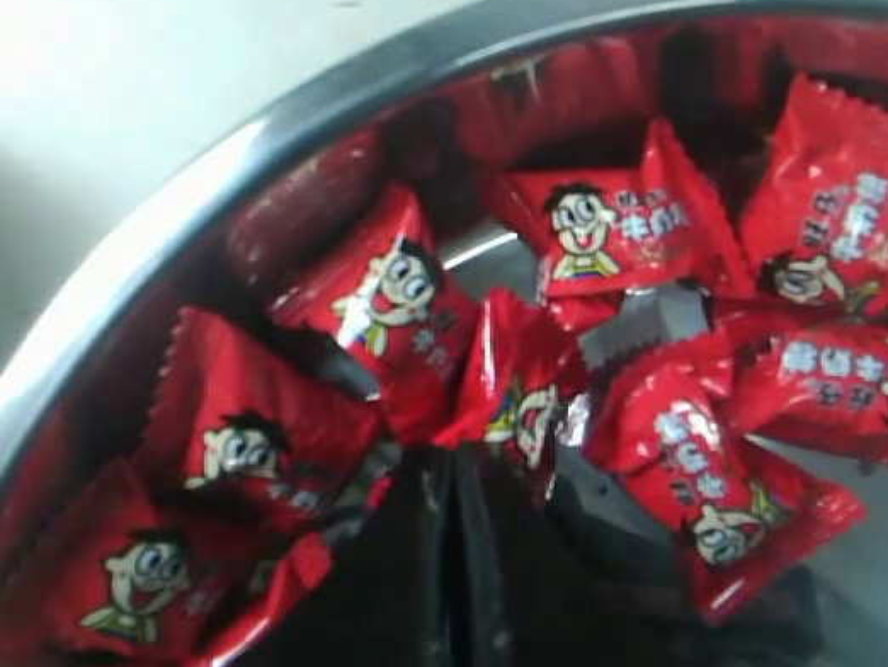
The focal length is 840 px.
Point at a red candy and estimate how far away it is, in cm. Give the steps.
Location: (834, 220)
Opposite edges: (804, 303), (878, 109)
Span in the image = sqrt((878 - 804)**2 + (303 - 109)**2) = 208 px
Actual span ~ 3.1 cm
Distance from the camera = focal length * actual span / span in the image = 840 * 3.1 / 208 = 12.5 cm
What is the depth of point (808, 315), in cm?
13.3
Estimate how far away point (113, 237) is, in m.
0.105
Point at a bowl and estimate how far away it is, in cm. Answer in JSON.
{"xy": [570, 60], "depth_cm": 11.0}
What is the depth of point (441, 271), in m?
0.122
